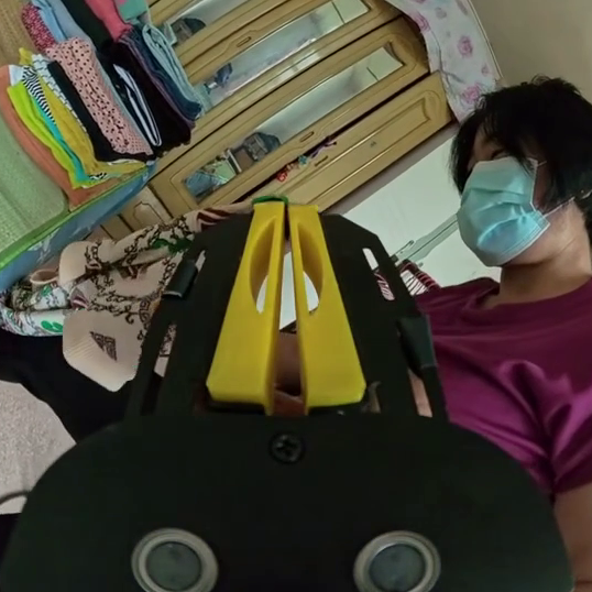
- Out of the spot at pixel column 415, row 42 and the spot at pixel column 175, row 37, which one is the farther away?
= spot at pixel column 415, row 42
- From where the camera sits, does the spot at pixel column 201, row 29 lie nearer than the spot at pixel column 342, row 186?
= Yes.
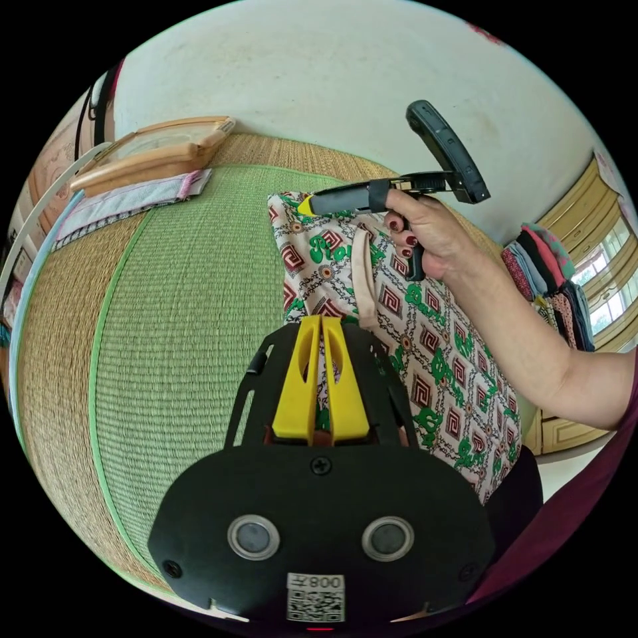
- Out of the green woven mat at column 173, row 299 and the floral sweater at column 425, row 359, which one is the farther away?
= floral sweater
- From where the camera sits, does the spot at pixel column 486, row 368 lie nearer than the spot at pixel column 346, row 393?
= No.
